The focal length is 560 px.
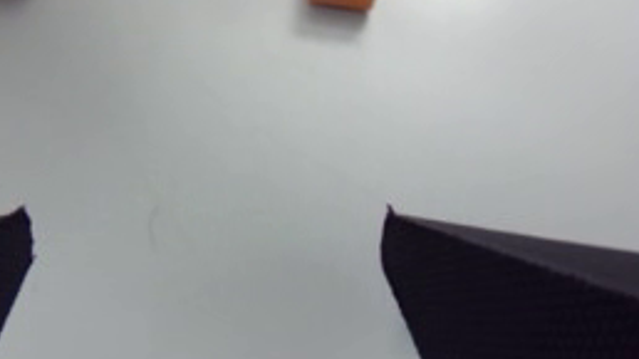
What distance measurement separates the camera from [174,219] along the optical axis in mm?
245

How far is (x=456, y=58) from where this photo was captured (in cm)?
26.7

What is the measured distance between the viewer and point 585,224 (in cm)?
25.9

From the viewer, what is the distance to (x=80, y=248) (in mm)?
239

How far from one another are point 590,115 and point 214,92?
0.631ft

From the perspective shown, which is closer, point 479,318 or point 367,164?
point 479,318

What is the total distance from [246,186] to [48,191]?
94 mm

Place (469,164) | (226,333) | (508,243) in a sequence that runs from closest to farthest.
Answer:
1. (508,243)
2. (226,333)
3. (469,164)

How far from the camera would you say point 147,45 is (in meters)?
0.26

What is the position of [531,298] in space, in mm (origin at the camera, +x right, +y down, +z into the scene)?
(30, 17, 74)

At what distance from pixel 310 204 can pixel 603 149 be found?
0.15 m

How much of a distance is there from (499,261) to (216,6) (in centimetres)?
21.9

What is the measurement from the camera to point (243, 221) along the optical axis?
0.25 meters

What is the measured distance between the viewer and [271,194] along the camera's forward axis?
0.25 metres

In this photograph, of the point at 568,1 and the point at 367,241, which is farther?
the point at 568,1

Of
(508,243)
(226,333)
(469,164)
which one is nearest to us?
(508,243)

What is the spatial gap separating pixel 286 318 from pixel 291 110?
3.70 inches

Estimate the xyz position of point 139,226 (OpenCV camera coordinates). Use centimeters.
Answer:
(-7.9, 2.2, 24.3)

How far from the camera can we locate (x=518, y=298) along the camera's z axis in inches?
3.01

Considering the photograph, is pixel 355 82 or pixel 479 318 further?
pixel 355 82

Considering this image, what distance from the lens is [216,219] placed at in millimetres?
246

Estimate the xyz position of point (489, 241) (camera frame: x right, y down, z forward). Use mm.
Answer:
(28, 11, 88)

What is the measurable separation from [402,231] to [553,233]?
0.568ft
